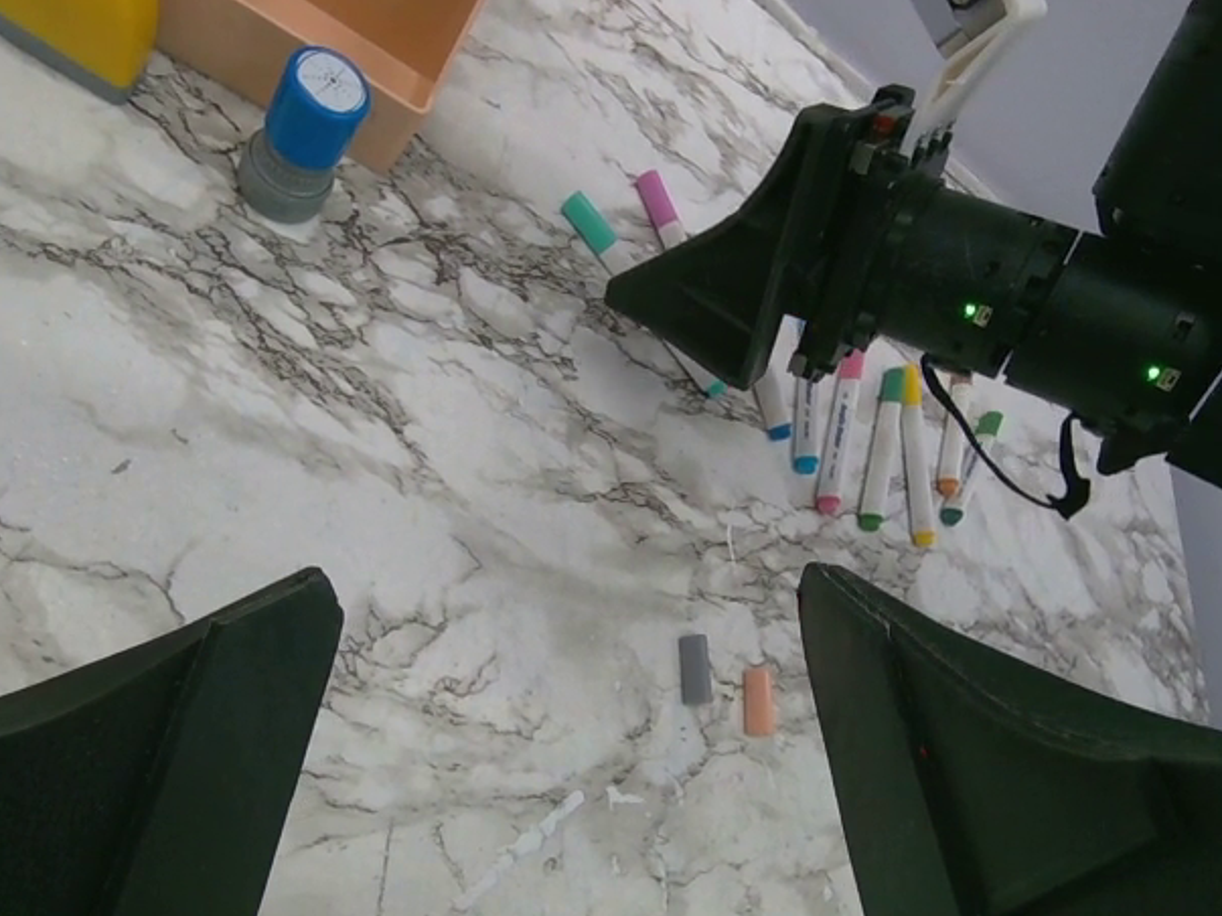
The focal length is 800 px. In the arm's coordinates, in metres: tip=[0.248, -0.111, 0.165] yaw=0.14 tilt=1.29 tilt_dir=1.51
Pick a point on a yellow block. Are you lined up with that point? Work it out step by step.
Yellow block: at (96, 33)
Going straight down, the gripper lands at: (321, 670)
Offset right in the image ≈ -0.102 m
Offset up in the image ≈ 0.190 m
Image right, in the arm's axes = (cos(yaw), sin(yaw)) = (cos(0.14), sin(0.14)) = (0.990, 0.140)
Image up, in the arm's axes = (-sin(yaw), cos(yaw)) = (-0.140, 0.990)
Move = offset right × image right + offset up × image up = -0.102 × (0.990, 0.140) + 0.190 × (-0.140, 0.990) = (-0.128, 0.174) m
Goal = tip + move = (0.248, -0.111) + (-0.128, 0.174) = (0.120, 0.063) m
Distance to move = √((-0.128)² + 0.174²) = 0.216 m
Lined up (within 0.02 m)? 0.216 ≥ 0.02, so no
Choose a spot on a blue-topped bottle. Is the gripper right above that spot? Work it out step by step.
Blue-topped bottle: at (321, 100)
Going straight down, the gripper lands at: (321, 670)
Offset right in the image ≈ -0.040 m
Offset up in the image ≈ 0.169 m
Image right, in the arm's axes = (cos(yaw), sin(yaw)) = (cos(0.14), sin(0.14)) = (0.990, 0.140)
Image up, in the arm's axes = (-sin(yaw), cos(yaw)) = (-0.140, 0.990)
Move = offset right × image right + offset up × image up = -0.040 × (0.990, 0.140) + 0.169 × (-0.140, 0.990) = (-0.063, 0.162) m
Goal = tip + move = (0.248, -0.111) + (-0.063, 0.162) = (0.185, 0.051) m
Distance to move = √((-0.063)² + 0.162²) = 0.174 m
Lined up (within 0.02 m)? 0.174 ≥ 0.02, so no
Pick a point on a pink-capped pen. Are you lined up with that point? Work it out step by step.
Pink-capped pen: at (844, 448)
Going straight down, the gripper lands at: (321, 670)
Offset right in the image ≈ 0.276 m
Offset up in the image ≈ 0.140 m
Image right, in the arm's axes = (cos(yaw), sin(yaw)) = (cos(0.14), sin(0.14)) = (0.990, 0.140)
Image up, in the arm's axes = (-sin(yaw), cos(yaw)) = (-0.140, 0.990)
Move = offset right × image right + offset up × image up = 0.276 × (0.990, 0.140) + 0.140 × (-0.140, 0.990) = (0.254, 0.177) m
Goal = tip + move = (0.248, -0.111) + (0.254, 0.177) = (0.502, 0.066) m
Distance to move = √(0.254² + 0.177²) = 0.310 m
Lined up (within 0.02 m)? 0.310 ≥ 0.02, so no
